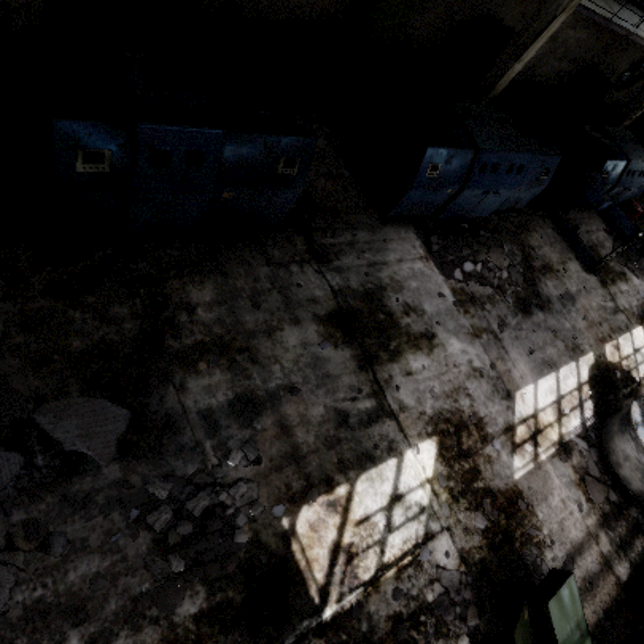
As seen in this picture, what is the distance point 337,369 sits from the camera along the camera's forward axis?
774 cm

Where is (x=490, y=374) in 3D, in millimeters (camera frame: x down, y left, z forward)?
(984, -3175, 9268)

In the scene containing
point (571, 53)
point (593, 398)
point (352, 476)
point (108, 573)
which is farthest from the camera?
point (571, 53)

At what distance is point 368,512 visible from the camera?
6.85 meters

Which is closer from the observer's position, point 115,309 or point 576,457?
point 115,309

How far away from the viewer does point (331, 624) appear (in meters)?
6.01

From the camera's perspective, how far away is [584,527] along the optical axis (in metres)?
8.49

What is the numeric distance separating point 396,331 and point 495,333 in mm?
2533

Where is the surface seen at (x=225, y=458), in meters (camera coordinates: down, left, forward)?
(1.61, 1.10, 6.38)

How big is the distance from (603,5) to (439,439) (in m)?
13.0

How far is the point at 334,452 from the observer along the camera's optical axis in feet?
23.2

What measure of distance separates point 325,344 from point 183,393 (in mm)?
2208

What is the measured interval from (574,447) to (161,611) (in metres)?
7.51

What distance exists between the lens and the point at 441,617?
661 cm

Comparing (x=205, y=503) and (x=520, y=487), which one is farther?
(x=520, y=487)

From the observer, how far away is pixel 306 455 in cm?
685

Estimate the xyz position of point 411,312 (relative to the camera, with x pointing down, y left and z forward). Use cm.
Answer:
(-17, -164, 908)

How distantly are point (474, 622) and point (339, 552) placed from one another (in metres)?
2.14

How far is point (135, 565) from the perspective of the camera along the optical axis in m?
5.50

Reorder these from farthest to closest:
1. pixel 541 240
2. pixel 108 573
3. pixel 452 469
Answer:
pixel 541 240
pixel 452 469
pixel 108 573

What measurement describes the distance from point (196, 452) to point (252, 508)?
35.9 inches

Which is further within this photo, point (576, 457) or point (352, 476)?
point (576, 457)

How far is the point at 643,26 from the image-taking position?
48.1ft
